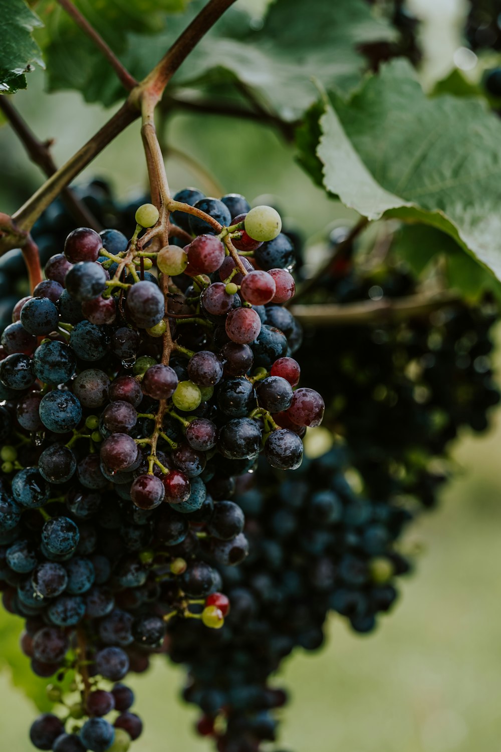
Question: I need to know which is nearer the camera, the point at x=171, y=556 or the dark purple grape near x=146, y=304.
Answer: the dark purple grape near x=146, y=304

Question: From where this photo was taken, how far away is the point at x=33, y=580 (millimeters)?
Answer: ~377 mm

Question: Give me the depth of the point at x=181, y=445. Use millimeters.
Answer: ~353 mm

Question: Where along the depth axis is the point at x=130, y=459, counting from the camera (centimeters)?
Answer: ~34.3 cm

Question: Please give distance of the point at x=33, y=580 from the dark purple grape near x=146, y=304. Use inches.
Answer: ~4.3 in

